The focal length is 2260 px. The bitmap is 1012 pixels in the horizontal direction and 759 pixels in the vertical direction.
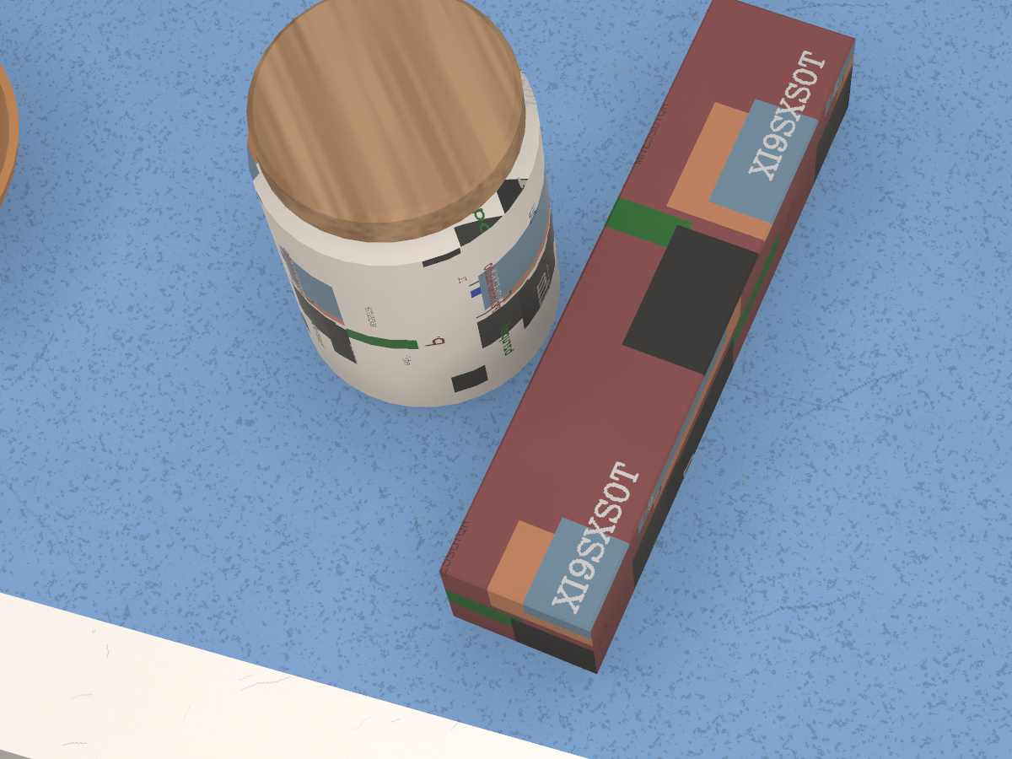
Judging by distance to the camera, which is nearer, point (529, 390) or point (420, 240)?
point (420, 240)

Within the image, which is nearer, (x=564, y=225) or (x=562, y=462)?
(x=562, y=462)

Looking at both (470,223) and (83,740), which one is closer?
(83,740)

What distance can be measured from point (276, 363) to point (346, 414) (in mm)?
29

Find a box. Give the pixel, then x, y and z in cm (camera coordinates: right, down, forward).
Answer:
[650, 335], at (4.2, -1.3, 65.0)

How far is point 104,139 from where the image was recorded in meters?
0.741

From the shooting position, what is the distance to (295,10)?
2.481 ft

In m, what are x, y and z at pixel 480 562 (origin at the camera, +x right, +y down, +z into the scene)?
(-0.007, 0.051, 0.626)

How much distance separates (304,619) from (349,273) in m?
0.117

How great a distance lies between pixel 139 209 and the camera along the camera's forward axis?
729 mm

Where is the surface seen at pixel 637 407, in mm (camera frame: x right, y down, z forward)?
(37, 8, 641)

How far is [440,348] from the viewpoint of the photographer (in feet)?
2.129

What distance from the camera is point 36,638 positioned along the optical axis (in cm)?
30.0

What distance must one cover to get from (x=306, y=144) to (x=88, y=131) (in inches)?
6.79

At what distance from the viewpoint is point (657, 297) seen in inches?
25.79

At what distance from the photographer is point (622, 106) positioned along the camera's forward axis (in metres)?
0.730

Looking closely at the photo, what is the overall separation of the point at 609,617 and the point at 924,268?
155 mm

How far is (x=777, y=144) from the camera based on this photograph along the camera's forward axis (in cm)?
67.3
